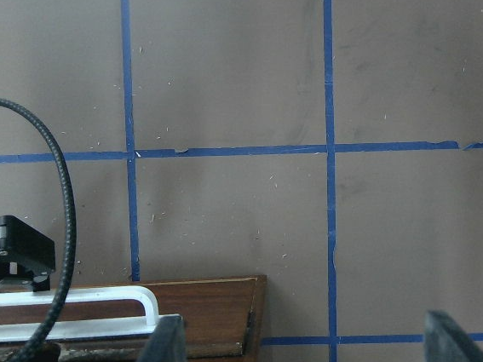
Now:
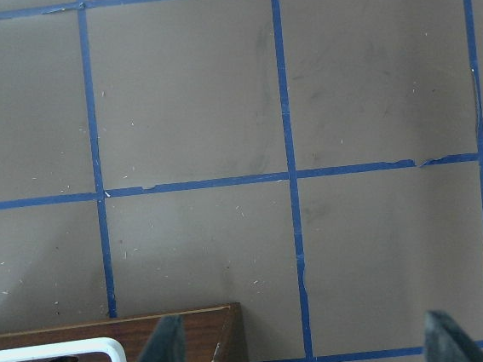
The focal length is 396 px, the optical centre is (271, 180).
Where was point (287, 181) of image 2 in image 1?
[325, 155]
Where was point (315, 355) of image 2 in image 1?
[339, 335]
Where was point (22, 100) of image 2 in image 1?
[56, 50]
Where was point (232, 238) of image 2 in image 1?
[264, 209]
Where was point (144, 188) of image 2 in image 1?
[177, 151]
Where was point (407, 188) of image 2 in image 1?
[448, 171]
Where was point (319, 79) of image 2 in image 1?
[366, 50]
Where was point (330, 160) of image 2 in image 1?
[370, 136]
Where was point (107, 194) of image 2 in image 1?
[138, 154]
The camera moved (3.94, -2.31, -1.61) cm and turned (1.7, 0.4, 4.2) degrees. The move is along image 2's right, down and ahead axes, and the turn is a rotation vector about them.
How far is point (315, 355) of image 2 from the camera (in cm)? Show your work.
Match in image 1: (339, 335)
Lens distortion: small
Without the rotation = (339, 335) rotated by (-1.7, -0.4, -4.2) degrees = (349, 343)
Parallax in x = 349 - 315 = 34 px
Pixels from centre = 349 - 271 = 78 px
Depth = (focal length · move right - pixels from centre · move ahead) / parallax = (396 · 3.94 - 78 · (-1.61)) / 34 = (1560.24 - (-125.58)) / 34 = 1685.82 / 34 = 49.6 cm
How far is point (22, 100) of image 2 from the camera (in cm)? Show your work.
Match in image 1: (56, 50)
Lens distortion: small
Without the rotation = (56, 50) rotated by (-1.7, -0.4, -4.2) degrees = (46, 78)
Parallax in x = 46 - 22 = 24 px
Pixels from centre = 46 - 271 = -225 px
Depth = (focal length · move right - pixels from centre · move ahead) / parallax = (396 · 3.94 - (-225) · (-1.61)) / 24 = (1560.24 - 362.25) / 24 = 1197.99 / 24 = 49.9 cm
